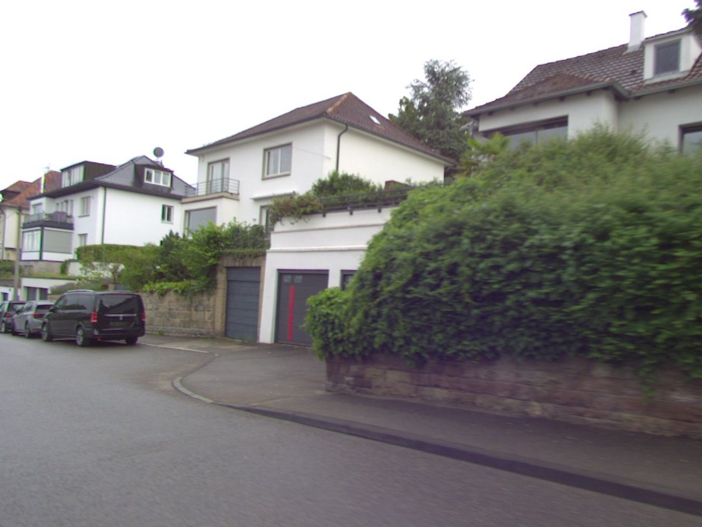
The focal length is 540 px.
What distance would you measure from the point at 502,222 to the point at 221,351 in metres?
13.7

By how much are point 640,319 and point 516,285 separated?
1327 millimetres

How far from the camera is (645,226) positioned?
16.4 feet

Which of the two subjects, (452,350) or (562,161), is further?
(562,161)

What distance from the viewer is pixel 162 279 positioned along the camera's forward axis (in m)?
27.4

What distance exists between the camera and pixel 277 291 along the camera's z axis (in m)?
19.0

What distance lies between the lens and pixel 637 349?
5.10m

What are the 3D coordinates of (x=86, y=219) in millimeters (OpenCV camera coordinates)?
(-22940, -3683, 49633)

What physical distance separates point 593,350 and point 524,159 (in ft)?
15.0

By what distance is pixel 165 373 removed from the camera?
11917mm

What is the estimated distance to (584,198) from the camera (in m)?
5.70

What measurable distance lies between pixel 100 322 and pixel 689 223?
18442mm

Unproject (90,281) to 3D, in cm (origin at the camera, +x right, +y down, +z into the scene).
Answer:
(-1619, 113, 3549)

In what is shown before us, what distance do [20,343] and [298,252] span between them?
1195 centimetres

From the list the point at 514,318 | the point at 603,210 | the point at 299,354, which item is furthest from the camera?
the point at 299,354

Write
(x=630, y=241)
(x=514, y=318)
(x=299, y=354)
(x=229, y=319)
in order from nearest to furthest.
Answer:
(x=630, y=241), (x=514, y=318), (x=299, y=354), (x=229, y=319)

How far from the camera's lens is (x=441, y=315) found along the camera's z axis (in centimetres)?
658

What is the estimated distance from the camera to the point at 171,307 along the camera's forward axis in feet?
79.8

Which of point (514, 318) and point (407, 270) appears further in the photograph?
point (407, 270)

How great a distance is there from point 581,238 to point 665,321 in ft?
3.55

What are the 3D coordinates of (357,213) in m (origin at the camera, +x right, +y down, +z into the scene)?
(0.23, -1.47, 16.59)

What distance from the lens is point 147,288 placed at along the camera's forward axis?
26.5m

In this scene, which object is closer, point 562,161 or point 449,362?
point 449,362
